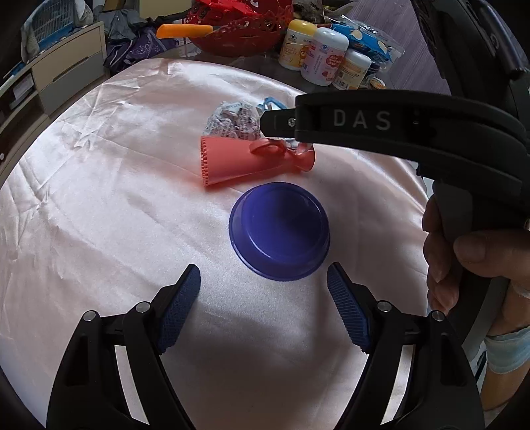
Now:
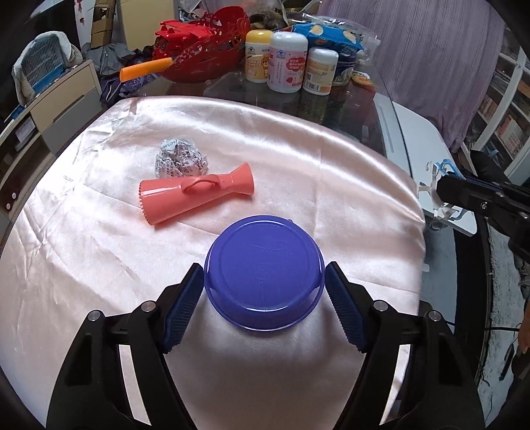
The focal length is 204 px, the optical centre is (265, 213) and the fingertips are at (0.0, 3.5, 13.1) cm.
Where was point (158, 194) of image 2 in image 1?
[226, 154]
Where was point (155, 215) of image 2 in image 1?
[214, 174]
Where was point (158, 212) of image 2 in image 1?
[219, 171]
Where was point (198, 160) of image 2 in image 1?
[257, 129]
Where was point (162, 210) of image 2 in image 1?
[223, 169]
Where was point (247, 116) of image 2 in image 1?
[294, 99]
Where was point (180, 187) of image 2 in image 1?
[249, 148]
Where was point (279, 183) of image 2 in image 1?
[326, 166]
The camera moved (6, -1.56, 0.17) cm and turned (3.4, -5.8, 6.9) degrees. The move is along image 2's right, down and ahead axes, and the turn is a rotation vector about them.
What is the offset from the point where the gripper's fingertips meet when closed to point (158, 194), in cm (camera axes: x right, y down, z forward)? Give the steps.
Same point in image 1: (226, 154)
Lens distortion: too large to triangulate
Depth ≈ 13.4 cm
Right of the camera ≈ -7.8 cm
Down from the camera ≈ -1.3 cm
From the fingertips = (right, down, depth) - fingertips = (-7.8, -1.3, 13.4) - (0.0, 3.5, 13.1) = (-7.8, -4.8, 0.3) cm
Between the fingers? no
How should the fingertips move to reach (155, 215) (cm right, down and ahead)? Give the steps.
Same point in image 1: (214, 174)
Lens distortion: too large to triangulate
Depth ≈ 13.4 cm
Right of the camera ≈ -8.0 cm
Down from the camera ≈ 0.2 cm
From the fingertips = (right, down, depth) - fingertips = (-8.0, 0.2, 13.4) - (0.0, 3.5, 13.1) = (-8.0, -3.3, 0.3) cm
Between the fingers? no
